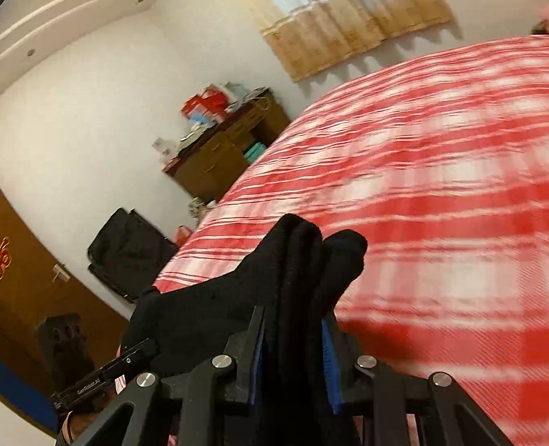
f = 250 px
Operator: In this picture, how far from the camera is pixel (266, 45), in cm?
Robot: 192.1
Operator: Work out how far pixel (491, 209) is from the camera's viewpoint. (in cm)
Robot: 18.2
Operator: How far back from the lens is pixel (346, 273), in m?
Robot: 0.135
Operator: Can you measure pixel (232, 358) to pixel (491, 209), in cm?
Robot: 26.1
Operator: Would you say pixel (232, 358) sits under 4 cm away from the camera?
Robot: no
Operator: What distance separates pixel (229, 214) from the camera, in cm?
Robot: 58.3
